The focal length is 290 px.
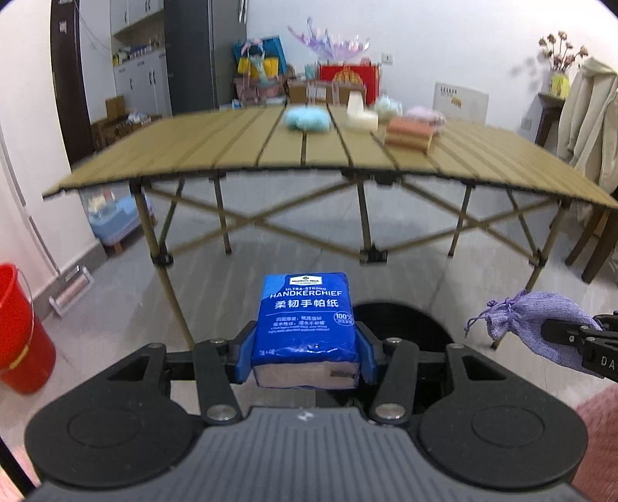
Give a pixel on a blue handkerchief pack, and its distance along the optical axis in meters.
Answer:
(307,313), 0.143 meters

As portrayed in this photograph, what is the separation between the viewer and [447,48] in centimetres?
155.7

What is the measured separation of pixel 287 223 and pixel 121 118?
2.892 meters

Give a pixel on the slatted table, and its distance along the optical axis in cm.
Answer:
[216,151], 40.4 cm

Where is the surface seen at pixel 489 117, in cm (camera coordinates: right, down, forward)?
(141.9, -110.4, 173.7)

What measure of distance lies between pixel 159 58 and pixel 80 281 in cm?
253.4

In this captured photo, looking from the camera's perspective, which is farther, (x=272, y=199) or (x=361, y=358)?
(x=272, y=199)

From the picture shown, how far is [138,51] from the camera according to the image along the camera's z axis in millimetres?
2122

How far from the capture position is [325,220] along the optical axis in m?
1.192

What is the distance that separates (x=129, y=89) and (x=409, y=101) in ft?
9.728

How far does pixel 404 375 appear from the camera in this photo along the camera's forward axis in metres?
0.077

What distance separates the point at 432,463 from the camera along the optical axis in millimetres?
42

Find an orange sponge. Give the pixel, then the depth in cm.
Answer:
(410, 133), 38.8 cm

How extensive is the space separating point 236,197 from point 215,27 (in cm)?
155.6

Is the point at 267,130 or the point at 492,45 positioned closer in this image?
the point at 267,130

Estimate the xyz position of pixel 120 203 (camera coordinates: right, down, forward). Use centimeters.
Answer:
(-83.6, -24.5, 107.4)

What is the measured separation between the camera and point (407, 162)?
0.353 metres

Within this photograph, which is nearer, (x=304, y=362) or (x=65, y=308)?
(x=304, y=362)

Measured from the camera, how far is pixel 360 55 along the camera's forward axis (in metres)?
1.850

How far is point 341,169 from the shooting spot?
339mm
